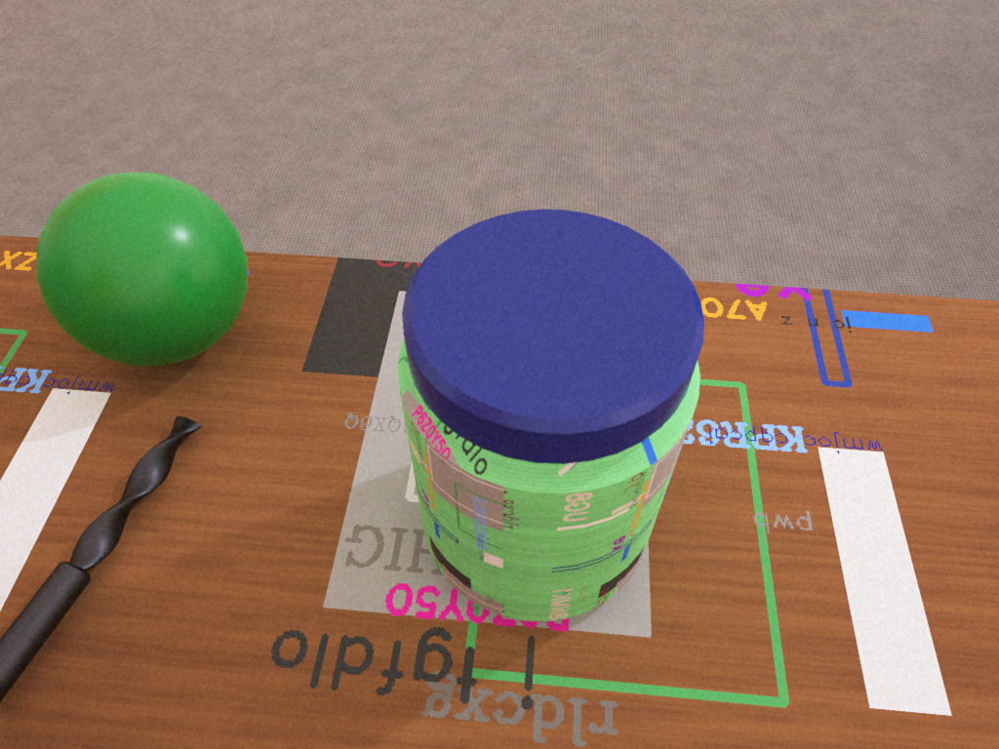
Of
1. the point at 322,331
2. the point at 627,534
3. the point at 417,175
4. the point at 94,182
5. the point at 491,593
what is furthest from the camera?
the point at 417,175

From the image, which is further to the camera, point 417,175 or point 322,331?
point 417,175

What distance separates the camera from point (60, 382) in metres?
0.275

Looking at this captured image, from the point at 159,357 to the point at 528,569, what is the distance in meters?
0.148

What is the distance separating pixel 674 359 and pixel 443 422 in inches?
1.94

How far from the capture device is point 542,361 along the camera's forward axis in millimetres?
152

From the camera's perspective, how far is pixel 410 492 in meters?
0.247

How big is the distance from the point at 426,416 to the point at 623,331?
0.046 meters

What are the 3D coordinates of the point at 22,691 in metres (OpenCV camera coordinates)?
(-0.132, 0.088, 0.209)

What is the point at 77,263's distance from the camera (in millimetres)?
230

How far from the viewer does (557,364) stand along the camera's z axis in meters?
0.151

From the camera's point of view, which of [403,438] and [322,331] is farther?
[322,331]

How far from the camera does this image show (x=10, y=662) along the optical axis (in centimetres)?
20.5

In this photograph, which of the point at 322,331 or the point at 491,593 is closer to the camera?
the point at 491,593

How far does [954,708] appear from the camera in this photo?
8.13 inches

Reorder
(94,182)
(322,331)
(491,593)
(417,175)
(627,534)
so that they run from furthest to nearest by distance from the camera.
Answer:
(417,175), (322,331), (94,182), (491,593), (627,534)

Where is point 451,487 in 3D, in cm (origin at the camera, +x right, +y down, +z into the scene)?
(-1.1, 2.5, 17.0)

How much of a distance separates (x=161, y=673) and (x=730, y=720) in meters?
0.158

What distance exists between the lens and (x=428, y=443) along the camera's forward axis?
164 mm

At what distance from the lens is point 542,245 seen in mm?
173

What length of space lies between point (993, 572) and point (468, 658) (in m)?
0.162

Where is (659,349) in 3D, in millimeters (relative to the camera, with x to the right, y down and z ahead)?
(33, -5, 154)
